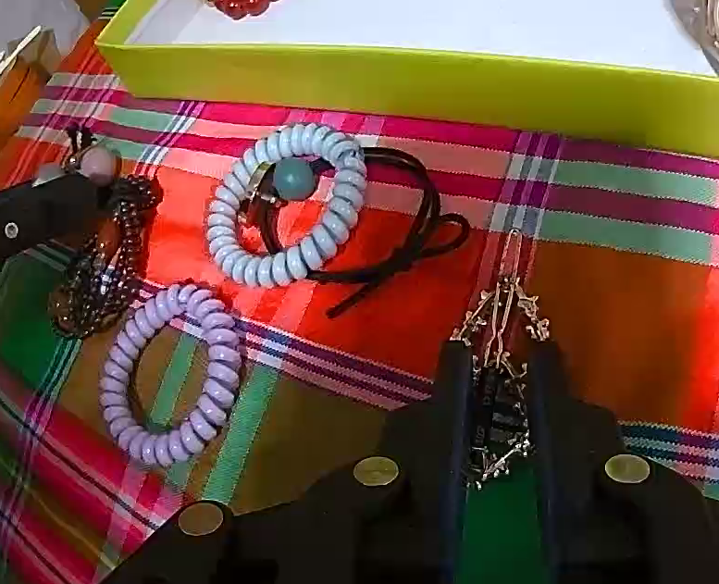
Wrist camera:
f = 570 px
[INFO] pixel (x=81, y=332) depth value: 7.2 in
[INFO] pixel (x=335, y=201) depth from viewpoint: 6.1 in
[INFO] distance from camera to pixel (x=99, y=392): 6.8 in
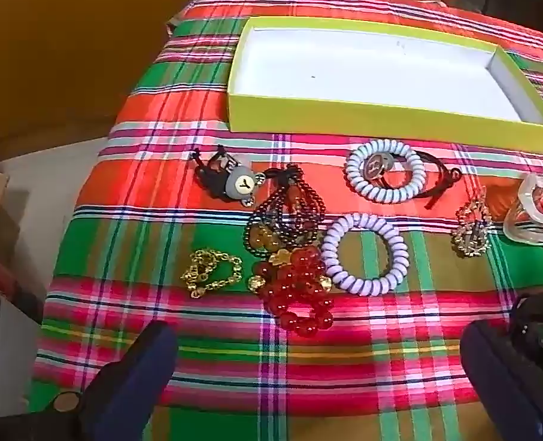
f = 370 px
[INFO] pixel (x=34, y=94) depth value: 32.4 in
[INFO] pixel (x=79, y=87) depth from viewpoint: 33.3 in
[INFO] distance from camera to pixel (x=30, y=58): 28.9 in
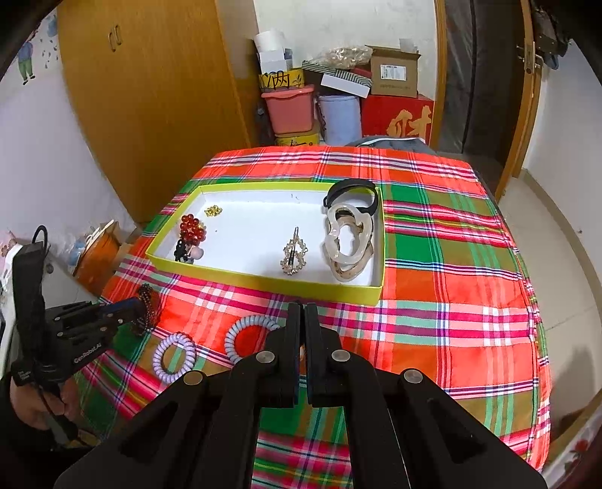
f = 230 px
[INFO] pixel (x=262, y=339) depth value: 7.9 in
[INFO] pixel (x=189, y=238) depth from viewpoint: 11.2 in
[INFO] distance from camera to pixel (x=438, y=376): 6.0 in
